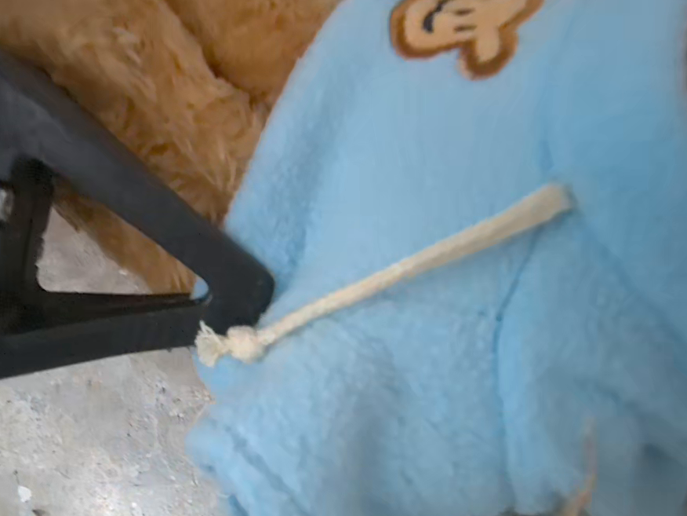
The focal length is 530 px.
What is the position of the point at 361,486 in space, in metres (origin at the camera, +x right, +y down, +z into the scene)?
(0.003, 0.037, 0.092)

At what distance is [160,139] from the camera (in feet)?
0.449

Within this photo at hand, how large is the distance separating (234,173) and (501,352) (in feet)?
0.255

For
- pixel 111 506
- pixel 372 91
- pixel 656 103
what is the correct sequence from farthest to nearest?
pixel 111 506 → pixel 372 91 → pixel 656 103

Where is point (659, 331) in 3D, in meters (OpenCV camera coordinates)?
(0.050, 0.013, 0.110)

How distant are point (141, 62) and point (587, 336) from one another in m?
0.111

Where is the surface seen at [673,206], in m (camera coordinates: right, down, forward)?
(0.048, -0.006, 0.107)

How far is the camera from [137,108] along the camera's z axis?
132 millimetres

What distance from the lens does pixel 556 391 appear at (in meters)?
0.106

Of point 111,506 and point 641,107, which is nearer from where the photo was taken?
point 641,107

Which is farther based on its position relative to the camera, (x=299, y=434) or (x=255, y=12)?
(x=255, y=12)

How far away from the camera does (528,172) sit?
115mm

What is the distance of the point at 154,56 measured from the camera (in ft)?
0.445

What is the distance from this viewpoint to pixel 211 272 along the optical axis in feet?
0.376

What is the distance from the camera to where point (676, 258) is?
0.351ft

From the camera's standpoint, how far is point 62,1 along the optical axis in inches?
4.77

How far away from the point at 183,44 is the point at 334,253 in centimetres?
7.2

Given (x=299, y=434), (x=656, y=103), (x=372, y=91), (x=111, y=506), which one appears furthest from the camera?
(x=111, y=506)

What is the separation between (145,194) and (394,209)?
0.164 feet

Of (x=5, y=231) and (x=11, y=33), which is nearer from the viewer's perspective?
(x=5, y=231)

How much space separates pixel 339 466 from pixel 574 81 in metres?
0.079

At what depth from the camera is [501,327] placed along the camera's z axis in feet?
0.348

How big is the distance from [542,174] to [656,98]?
17mm
